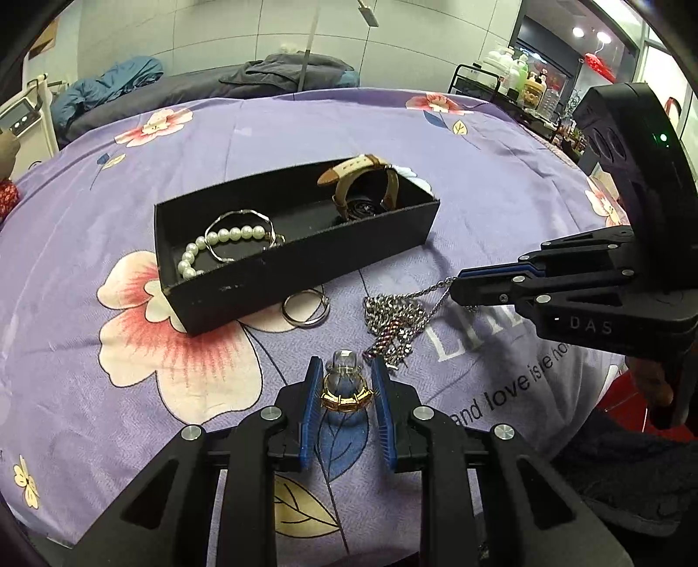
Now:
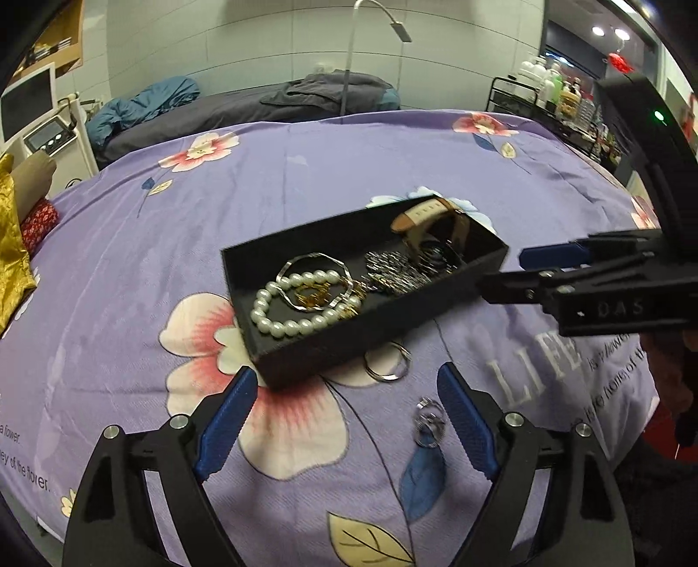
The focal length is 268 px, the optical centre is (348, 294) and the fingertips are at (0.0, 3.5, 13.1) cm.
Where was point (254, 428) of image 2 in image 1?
[172, 373]
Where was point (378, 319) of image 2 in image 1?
[294, 259]
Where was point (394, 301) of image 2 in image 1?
[309, 237]
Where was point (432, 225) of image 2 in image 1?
[359, 179]
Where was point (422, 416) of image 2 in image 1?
[338, 367]
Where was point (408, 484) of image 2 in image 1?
[327, 436]
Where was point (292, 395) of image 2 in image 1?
[210, 340]
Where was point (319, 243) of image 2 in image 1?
[249, 199]
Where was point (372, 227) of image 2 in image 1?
[303, 187]
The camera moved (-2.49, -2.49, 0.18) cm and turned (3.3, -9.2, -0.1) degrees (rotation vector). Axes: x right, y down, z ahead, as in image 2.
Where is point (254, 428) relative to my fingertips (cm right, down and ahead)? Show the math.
Match in image 1: (172, 373)
Lens distortion: too large to triangulate
Depth by eye ≈ 13.2 cm
Right of the camera ≈ -5.4 cm
Down from the camera ≈ 7.6 cm
From the fingertips = (right, down, depth) − fingertips = (-5.4, 7.6, 13.2) − (0.0, 3.5, 13.1) = (-5.4, 4.1, 0.1) cm
Between the fingers? no
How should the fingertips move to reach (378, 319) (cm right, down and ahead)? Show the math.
Match in image 1: (294, 259)
Lens distortion: small
With the camera's turn undone = (294, 259) rotated by (-3.3, 9.2, 0.1) degrees = (338, 275)
Shift in y = 275 − 319 = -44 px
Pixels from centre = 275 − 294 = -19 px
Depth = (focal length × move down − pixels from centre × move ahead) / shift = (268 × (-2.49) − (-19) × 0.18) / (-44) = (-667.32 − (-3.42)) / (-44) = -663.9 / (-44) = 15.1 cm
Right of the camera = (x − centre x) × depth / focal length = (378 − 348) × 15.1 / 268 = 1.7 cm
Down from the camera = (y − centre y) × depth / focal length = (319 − 294) × 15.1 / 268 = 1.4 cm
From the fingertips = (right, down, depth) − fingertips = (1.7, 1.4, 15.1) − (0.0, 3.5, 13.1) = (1.7, -2.1, 2.0) cm
Between the fingers? no
